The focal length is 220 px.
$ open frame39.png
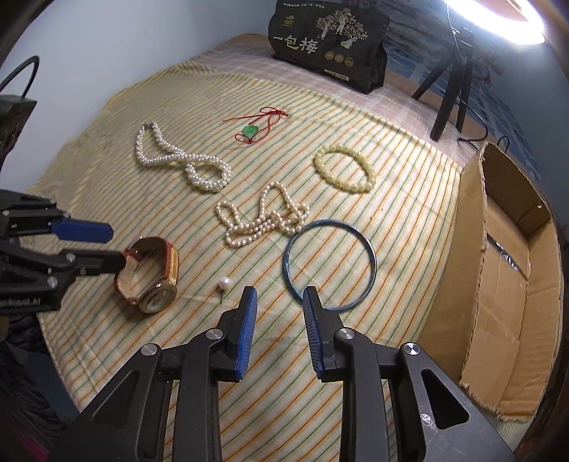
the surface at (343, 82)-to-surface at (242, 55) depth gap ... 2.5 inches.
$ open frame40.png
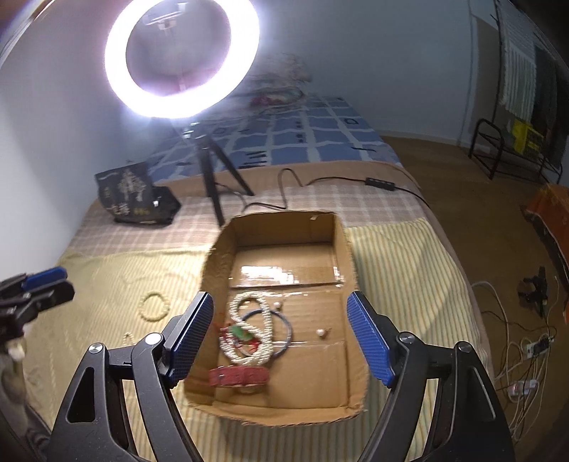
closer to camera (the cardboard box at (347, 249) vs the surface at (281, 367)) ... The surface at (281, 367).
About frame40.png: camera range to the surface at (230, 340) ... 9.2 inches.
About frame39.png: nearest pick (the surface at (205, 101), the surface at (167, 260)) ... The surface at (167, 260).
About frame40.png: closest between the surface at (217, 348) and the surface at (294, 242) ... The surface at (217, 348).
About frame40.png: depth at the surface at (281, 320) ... 10.2 inches.
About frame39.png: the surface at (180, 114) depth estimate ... 9.4 inches.
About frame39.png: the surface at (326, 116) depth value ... 9.1 inches.
